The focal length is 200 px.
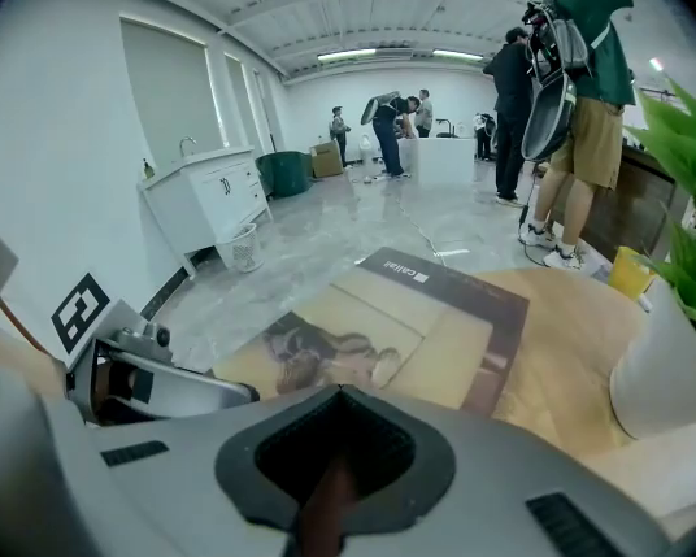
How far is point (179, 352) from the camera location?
72.2cm

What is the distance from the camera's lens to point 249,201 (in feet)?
5.411

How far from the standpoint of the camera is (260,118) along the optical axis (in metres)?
2.821

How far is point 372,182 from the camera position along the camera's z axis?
2722 millimetres

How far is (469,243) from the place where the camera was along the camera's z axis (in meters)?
1.077

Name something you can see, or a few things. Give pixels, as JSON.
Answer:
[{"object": "book", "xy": [442, 331]}]

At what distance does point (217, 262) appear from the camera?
4.620 ft

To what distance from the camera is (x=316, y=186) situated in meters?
3.167

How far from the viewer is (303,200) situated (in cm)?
246.8

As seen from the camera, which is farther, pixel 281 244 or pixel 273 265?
pixel 281 244

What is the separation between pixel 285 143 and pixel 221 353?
15.538ft

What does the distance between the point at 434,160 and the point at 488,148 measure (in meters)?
3.055

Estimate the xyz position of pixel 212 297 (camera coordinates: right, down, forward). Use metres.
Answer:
(-0.817, 0.111, 1.033)

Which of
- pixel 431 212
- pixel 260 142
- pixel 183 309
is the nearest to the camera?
pixel 183 309

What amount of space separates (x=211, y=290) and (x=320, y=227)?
0.946 m

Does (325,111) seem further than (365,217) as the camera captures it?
Yes

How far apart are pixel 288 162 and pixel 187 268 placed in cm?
205.8

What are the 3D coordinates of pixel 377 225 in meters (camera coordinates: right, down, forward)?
(0.219, -0.398, 1.439)
